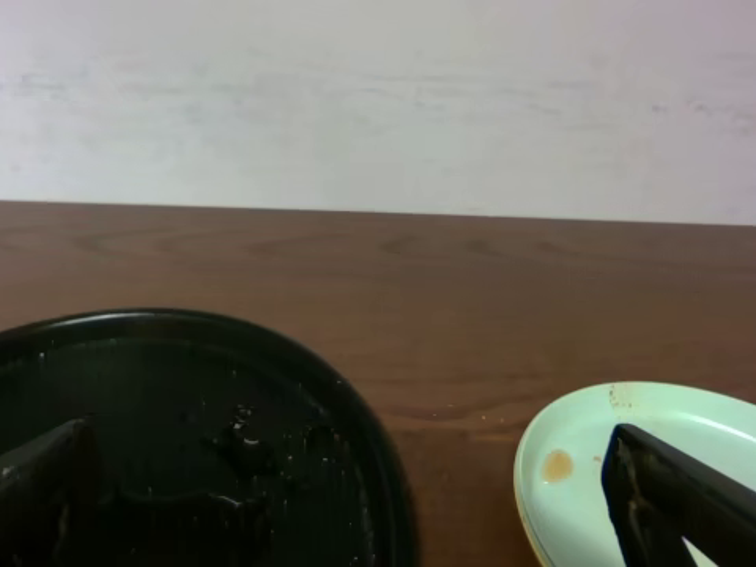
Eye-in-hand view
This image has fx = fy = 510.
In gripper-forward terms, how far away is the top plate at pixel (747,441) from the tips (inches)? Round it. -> About 7 in.
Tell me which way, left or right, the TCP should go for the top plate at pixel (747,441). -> Right.
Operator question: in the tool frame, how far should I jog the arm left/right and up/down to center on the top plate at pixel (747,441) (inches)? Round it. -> Right: 9 in / down: 6 in.
